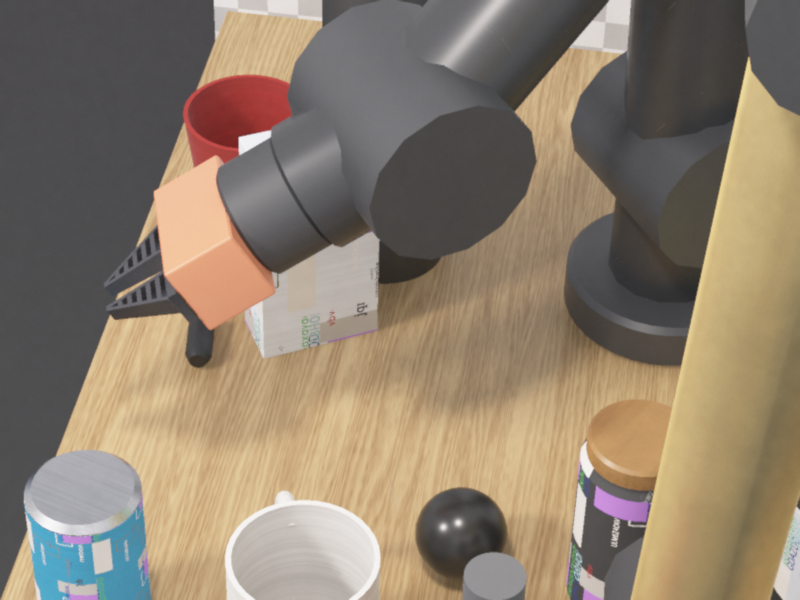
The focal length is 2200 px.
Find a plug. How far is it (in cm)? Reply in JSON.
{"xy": [199, 344], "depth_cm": 148.0}
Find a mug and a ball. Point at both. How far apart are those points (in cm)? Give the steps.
Mug: at (302, 554), depth ≈ 128.7 cm
Ball: at (459, 530), depth ≈ 131.6 cm
Offset in the image plane ≈ 9.3 cm
Depth offset = 131.6 - 128.7 = 2.9 cm
Distance = √(offset in the image plane² + depth offset²) = √(9.3² + 2.9²) = 9.7 cm
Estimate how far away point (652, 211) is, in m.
1.408
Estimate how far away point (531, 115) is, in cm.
170.9
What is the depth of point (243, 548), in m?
1.254
